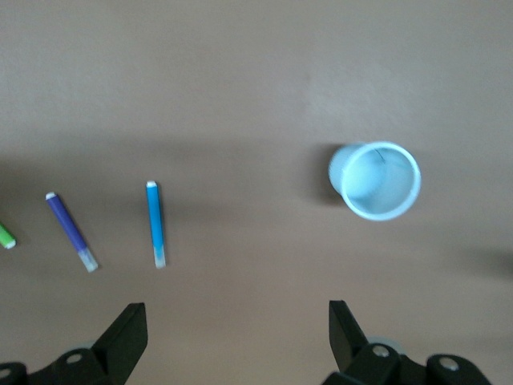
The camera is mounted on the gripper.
Would turning the camera left reduce the error in centring the cup?
=> no
If you had to nudge the cup into the gripper's reach, which direction, right or left, in the camera frame would you nudge it?
=> left
